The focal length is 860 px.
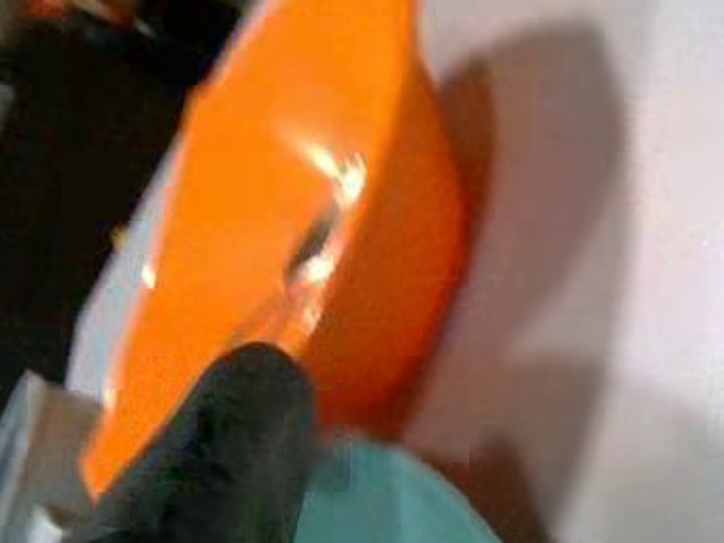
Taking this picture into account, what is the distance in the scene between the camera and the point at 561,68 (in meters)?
0.224

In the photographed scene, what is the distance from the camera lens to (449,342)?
0.740 feet

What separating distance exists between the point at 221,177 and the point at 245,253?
0.096 ft

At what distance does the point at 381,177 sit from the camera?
0.176 meters

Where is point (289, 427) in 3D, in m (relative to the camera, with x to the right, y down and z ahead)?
(-0.007, 0.016, 0.092)

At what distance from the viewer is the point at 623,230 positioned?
178mm

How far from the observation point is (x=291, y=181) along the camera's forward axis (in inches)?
12.59

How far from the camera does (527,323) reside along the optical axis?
198mm

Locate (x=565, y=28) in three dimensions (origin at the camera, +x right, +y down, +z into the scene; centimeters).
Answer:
(5.5, -6.5, 22.9)

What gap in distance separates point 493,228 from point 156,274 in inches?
5.66

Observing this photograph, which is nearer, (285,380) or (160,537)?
(160,537)

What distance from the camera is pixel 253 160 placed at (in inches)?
12.71

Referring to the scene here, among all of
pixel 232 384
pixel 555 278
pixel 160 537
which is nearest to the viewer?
pixel 160 537

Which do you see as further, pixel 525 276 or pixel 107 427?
pixel 107 427

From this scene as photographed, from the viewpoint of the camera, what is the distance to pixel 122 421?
29.7 cm

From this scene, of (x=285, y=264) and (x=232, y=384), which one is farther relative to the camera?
(x=285, y=264)

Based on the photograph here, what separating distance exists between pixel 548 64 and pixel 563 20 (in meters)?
0.013

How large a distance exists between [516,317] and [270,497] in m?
0.130

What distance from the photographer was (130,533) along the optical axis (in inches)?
2.61

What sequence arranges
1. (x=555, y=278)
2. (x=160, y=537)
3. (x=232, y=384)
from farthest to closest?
1. (x=555, y=278)
2. (x=232, y=384)
3. (x=160, y=537)

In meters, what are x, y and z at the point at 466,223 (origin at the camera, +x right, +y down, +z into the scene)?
(0.028, -0.013, 0.234)

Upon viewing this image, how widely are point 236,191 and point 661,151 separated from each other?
0.602 ft

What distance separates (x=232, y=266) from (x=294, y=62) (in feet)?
0.250
